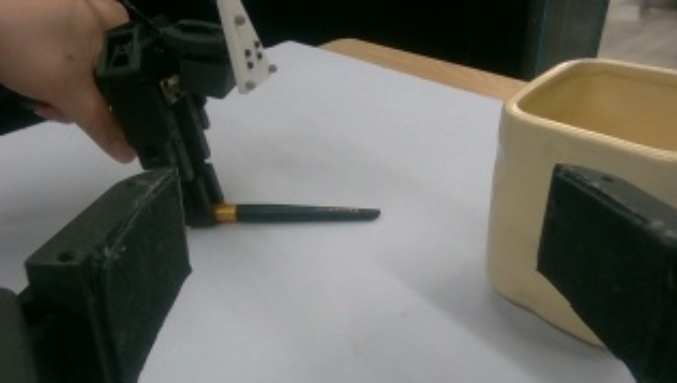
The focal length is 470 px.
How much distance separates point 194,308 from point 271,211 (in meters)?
0.090

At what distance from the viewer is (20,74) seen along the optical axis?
0.918ft

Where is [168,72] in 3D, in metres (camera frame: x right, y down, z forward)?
(-0.101, -0.071, 0.277)

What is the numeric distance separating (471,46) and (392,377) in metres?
1.376

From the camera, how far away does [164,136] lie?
281 millimetres

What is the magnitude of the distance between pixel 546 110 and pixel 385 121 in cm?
23.1

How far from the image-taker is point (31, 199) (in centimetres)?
40.1

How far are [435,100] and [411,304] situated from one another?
278 millimetres

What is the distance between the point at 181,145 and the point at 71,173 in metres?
0.186

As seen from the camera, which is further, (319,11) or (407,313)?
(319,11)

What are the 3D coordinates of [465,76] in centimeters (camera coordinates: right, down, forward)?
(15.4, -14.0, 57.6)

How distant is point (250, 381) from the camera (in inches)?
9.04

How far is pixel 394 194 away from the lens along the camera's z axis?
1.157ft

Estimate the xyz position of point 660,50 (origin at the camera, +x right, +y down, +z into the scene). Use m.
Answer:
(1.547, -0.676, 2.277)

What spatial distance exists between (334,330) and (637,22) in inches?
122.97

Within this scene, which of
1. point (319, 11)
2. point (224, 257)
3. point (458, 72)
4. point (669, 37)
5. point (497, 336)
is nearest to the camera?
point (497, 336)

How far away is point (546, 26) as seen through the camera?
156.8 cm

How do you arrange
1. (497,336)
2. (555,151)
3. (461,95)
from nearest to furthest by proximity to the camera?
(555,151), (497,336), (461,95)

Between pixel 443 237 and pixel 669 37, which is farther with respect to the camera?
pixel 669 37

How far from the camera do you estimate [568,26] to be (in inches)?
69.78

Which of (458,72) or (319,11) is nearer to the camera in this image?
(458,72)

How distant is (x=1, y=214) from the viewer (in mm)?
386

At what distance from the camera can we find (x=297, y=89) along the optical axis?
1.793ft
